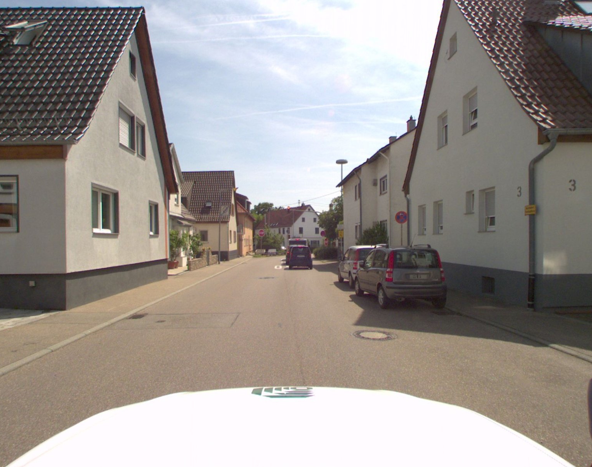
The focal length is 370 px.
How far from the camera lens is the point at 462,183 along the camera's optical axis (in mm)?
11773

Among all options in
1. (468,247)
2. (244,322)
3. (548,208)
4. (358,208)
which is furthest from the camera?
(358,208)

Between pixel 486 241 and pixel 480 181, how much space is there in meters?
1.64

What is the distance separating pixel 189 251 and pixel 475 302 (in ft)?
72.4

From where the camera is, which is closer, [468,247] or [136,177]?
[468,247]

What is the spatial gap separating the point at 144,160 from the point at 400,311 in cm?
1061

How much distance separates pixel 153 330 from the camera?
691cm

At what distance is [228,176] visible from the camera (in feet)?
133

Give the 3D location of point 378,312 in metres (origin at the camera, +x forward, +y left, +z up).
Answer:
(8.52, -1.82, -1.77)

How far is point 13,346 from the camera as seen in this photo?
5508 millimetres

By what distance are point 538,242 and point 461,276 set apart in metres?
3.63

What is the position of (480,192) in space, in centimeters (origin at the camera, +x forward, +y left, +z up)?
(1084, -514, 110)

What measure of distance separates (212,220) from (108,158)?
1023 inches

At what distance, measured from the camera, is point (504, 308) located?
28.6 feet

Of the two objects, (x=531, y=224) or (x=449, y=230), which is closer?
(x=531, y=224)

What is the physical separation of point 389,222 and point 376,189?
3889 mm

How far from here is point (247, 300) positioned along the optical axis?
1053 centimetres

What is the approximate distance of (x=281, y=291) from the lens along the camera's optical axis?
40.1 feet

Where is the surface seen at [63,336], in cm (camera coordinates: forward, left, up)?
(615, 398, -175)

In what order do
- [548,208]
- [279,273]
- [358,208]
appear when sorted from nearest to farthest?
[548,208] → [279,273] → [358,208]

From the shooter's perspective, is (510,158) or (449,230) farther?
(449,230)

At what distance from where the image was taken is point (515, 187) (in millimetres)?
9220

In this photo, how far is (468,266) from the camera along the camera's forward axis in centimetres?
1134
